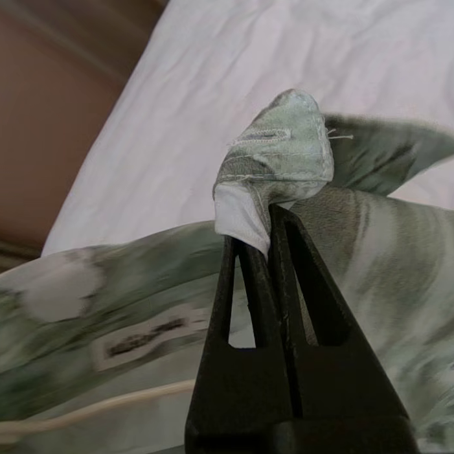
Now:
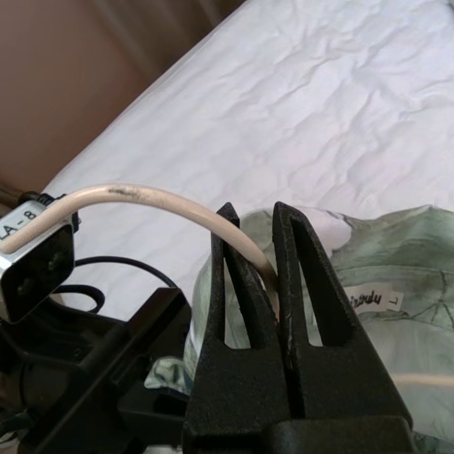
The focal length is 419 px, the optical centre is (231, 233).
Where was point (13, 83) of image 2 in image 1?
[16, 149]
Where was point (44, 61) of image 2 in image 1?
[36, 119]
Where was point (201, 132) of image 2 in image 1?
[160, 136]
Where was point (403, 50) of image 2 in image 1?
out of view
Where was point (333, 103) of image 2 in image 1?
[279, 55]
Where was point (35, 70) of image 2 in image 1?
[31, 130]
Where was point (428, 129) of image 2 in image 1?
[387, 42]
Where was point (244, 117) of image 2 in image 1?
[196, 105]
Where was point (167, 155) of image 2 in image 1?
[135, 172]
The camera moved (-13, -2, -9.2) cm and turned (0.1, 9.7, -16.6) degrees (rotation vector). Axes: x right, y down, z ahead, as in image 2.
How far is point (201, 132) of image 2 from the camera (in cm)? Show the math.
Same point in image 1: (160, 136)
Lens distortion: small
With the camera's turn undone = (160, 136) rotated by (-0.1, -9.7, 16.6) degrees = (118, 106)
Disparity in x = 118 - 201 = -83 px
Pixels from centre = 118 - 231 = -113 px
Depth = (focal length * move right - pixels from centre * move ahead) / disparity = (419 * (-13) - (-113) * (-9.2)) / (-83) = (-5447 - 1039.6) / (-83) = -6486.6 / (-83) = 78.2 cm
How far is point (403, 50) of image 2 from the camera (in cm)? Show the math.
Same point in image 1: out of view, so can't triangulate
Estimated depth ≈ 66.8 cm
